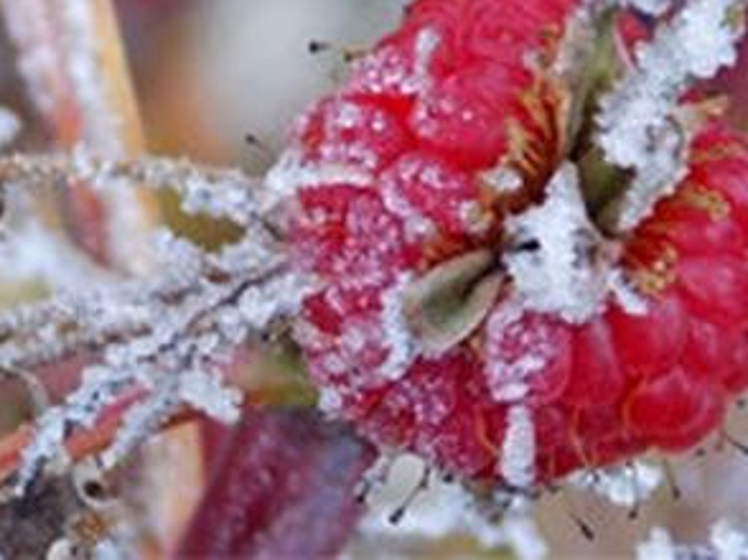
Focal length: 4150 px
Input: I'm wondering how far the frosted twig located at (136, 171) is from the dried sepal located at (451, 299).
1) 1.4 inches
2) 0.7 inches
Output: 2) 0.7 inches
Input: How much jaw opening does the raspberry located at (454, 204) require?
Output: 0.7 inches
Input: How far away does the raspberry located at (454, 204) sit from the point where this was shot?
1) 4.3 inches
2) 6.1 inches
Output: 2) 6.1 inches
